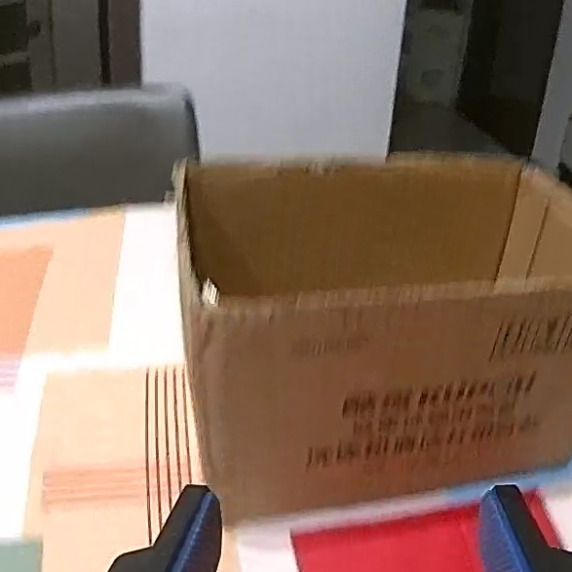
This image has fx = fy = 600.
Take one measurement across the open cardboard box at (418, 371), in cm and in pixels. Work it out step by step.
Actual size ≈ 20.6 cm
Edges: (410, 155), (424, 492)
Size in pixels = √((424 − 410)² + (492 − 155)²) = 337 px
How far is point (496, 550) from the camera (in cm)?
10.5
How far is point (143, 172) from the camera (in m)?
0.627
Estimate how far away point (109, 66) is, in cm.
113.7
